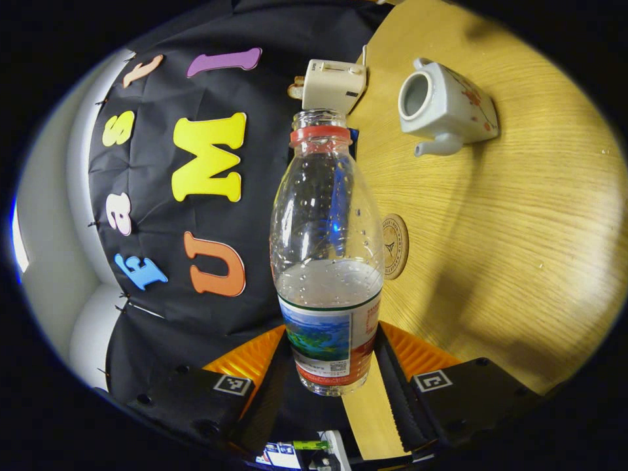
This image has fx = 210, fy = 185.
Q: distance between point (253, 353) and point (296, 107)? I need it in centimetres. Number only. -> 68.7
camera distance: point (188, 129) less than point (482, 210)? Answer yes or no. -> No.
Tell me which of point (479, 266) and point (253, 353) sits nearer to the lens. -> point (253, 353)
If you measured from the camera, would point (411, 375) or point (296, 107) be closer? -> point (411, 375)
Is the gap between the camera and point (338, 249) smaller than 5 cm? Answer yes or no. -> No.
